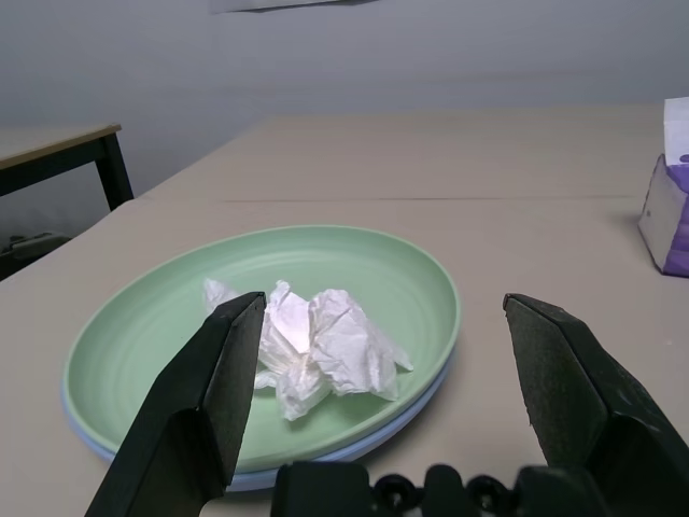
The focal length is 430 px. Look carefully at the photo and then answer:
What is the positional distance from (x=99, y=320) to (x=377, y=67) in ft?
4.201

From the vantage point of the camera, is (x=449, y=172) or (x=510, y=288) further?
(x=449, y=172)

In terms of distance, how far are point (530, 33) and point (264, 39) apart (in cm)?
80.2

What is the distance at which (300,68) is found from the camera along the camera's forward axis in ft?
4.402

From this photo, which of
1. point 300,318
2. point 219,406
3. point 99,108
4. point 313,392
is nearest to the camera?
point 219,406

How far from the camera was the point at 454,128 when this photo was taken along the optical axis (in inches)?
30.02

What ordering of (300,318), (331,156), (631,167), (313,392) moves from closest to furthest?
1. (313,392)
2. (300,318)
3. (631,167)
4. (331,156)

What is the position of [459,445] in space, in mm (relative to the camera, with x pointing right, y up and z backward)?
(47, -76, -173)

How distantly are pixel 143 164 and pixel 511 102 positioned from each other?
1.308 metres

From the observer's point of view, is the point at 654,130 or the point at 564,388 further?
the point at 654,130

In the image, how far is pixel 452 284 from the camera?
215 millimetres

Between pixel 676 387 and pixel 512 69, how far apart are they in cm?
128.4

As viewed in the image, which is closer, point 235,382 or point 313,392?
point 235,382

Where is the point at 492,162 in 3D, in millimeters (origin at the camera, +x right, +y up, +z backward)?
(193, 132, -551)

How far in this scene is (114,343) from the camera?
21.8cm

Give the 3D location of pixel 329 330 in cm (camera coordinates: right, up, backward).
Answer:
(-0.6, -2.8, -17.2)

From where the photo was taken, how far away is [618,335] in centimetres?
22.8

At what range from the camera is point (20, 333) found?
262 mm

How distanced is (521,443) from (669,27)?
1.468m

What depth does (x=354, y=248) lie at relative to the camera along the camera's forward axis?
28.3cm

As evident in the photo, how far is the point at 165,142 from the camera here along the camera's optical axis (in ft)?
4.977

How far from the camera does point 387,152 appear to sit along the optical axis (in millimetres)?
628

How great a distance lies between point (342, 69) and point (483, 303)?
124.2cm
